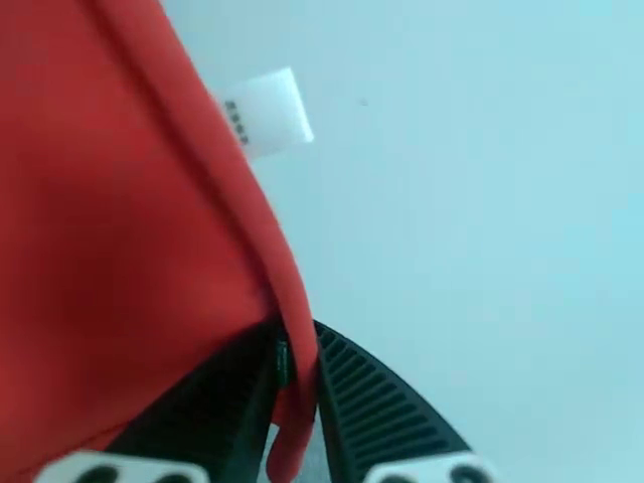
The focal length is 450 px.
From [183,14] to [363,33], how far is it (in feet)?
0.325

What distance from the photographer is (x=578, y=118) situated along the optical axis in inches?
9.71

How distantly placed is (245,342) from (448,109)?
19.2cm

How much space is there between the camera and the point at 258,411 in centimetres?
9.7

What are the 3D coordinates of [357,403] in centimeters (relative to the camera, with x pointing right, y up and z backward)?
(0.5, -3.4, -9.5)

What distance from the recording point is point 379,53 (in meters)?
0.243

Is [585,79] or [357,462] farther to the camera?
[585,79]

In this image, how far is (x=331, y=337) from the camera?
4.87 inches

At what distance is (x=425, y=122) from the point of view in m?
0.262

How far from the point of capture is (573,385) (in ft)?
1.137

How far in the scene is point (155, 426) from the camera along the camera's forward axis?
3.31 inches

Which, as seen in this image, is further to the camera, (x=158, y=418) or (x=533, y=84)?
(x=533, y=84)

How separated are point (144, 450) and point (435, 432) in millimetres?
52

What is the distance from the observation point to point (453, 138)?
264mm

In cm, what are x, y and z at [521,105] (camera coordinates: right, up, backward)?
(10.3, 7.4, -24.7)

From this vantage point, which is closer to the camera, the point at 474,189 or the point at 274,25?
the point at 274,25

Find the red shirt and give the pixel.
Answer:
[112,253]

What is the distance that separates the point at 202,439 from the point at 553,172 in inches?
9.86

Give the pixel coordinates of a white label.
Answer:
(267,110)
